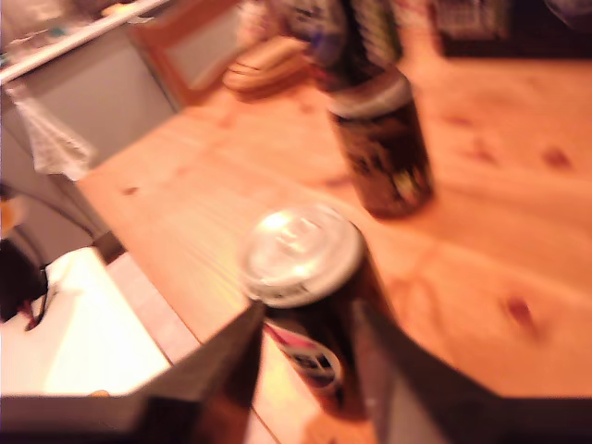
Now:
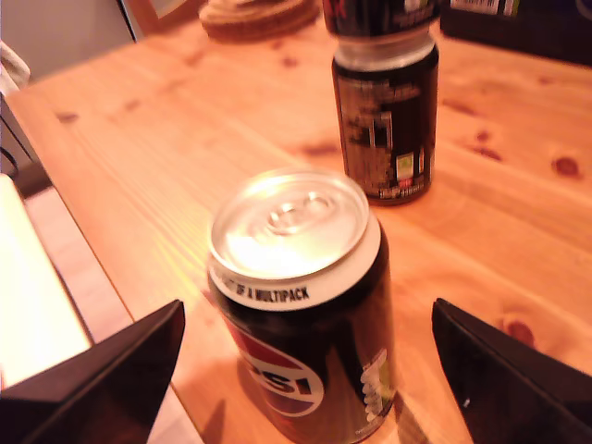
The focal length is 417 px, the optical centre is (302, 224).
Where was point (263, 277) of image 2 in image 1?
[274, 281]
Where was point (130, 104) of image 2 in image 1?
[180, 170]
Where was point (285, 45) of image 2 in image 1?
[300, 95]
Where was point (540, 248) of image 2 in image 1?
[533, 233]
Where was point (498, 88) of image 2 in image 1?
[491, 96]
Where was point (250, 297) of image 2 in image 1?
[269, 297]
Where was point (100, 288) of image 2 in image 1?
[174, 324]
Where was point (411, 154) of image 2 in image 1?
[406, 173]
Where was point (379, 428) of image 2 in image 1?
hidden
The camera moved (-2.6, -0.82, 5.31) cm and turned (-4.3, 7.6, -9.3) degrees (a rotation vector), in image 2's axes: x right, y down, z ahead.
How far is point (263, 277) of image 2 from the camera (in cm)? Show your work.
Same point in image 1: (274, 281)
Lens distortion: small
Without the rotation = (274, 281) rotated by (4.3, -7.6, 9.3) degrees = (212, 240)
Disparity in x = 212 - 263 = -51 px
Pixels from centre = 212 - 302 = -90 px
Depth = (focal length × move right - pixels from centre × move ahead) / disparity = (417 × (-2.6) - (-90) × 5.31) / (-51) = (-1084.2 - (-477.9)) / (-51) = -606.3 / (-51) = 11.9 cm
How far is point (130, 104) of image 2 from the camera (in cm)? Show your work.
Same point in image 1: (180, 170)
Lens distortion: small
Without the rotation = (180, 170) rotated by (4.3, -7.6, 9.3) degrees = (129, 109)
Disparity in y = 109 - 104 = 5 px, too small to triangulate
Estimated depth ≈ 53.3 cm
